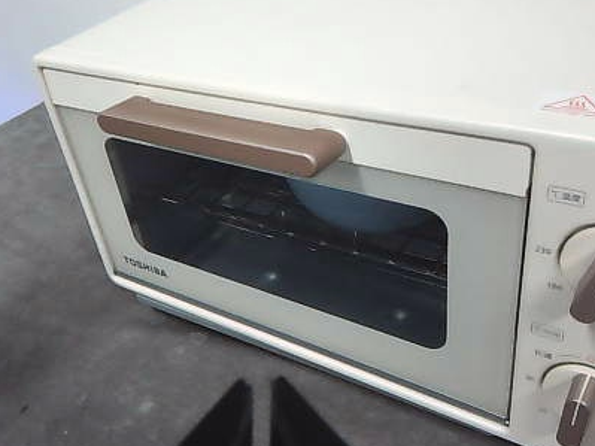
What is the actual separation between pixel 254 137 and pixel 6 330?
0.310 metres

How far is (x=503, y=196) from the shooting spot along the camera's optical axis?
273 millimetres

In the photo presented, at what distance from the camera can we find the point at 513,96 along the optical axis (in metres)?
0.275

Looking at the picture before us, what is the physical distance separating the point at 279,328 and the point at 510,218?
181mm

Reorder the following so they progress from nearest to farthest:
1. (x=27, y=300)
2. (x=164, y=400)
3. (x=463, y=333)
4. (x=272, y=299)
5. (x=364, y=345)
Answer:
(x=463, y=333) < (x=364, y=345) < (x=272, y=299) < (x=164, y=400) < (x=27, y=300)

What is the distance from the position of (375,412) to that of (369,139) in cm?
18.8

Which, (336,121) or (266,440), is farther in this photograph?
(266,440)

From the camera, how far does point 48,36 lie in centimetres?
85.6

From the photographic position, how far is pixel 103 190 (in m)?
0.436

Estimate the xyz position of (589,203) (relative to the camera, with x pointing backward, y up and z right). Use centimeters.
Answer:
(-25.4, 0.7, 10.7)

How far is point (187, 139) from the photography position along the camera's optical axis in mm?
320

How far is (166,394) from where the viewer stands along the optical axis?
17.05 inches

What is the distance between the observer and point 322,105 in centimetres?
29.6

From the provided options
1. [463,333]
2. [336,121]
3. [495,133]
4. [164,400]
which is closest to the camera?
[495,133]

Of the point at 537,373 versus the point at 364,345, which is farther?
the point at 364,345

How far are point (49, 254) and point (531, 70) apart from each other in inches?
17.26

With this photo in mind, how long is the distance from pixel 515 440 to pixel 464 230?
0.127 m

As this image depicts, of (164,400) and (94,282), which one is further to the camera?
(94,282)

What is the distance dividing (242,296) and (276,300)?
27mm

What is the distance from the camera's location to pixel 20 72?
89.5 cm

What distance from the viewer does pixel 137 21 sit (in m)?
0.422

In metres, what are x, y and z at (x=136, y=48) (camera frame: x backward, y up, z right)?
(-0.379, 0.099, -0.091)

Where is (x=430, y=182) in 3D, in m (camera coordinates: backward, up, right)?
(-0.289, 0.017, 0.056)
